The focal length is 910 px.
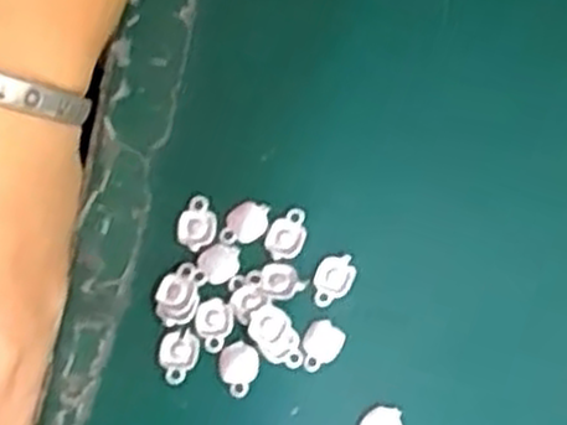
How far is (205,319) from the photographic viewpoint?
24.2cm

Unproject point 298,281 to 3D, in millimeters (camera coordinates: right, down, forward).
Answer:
(4, 18, 242)

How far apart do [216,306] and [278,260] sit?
0.066ft

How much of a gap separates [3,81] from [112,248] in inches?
2.20

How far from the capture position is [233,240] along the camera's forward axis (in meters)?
0.246

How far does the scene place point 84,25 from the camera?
229 millimetres

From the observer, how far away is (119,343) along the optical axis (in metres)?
0.242

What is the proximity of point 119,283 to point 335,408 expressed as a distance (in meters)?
0.066

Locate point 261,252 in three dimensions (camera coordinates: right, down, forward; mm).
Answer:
(-6, 11, 245)

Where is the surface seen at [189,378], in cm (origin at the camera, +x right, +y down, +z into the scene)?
(-2.4, 4.3, 24.0)

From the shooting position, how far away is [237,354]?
0.789 feet

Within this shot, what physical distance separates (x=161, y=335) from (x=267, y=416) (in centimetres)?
3.5

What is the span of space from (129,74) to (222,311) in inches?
2.79

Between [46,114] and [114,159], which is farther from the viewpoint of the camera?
[114,159]

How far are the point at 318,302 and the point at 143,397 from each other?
0.051 meters

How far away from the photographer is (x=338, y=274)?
242 mm

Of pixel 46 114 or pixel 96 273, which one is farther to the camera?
pixel 96 273

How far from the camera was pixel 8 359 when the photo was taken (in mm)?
221

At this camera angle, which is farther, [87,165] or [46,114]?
[87,165]

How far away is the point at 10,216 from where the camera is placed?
218 mm

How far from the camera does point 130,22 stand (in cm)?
25.8
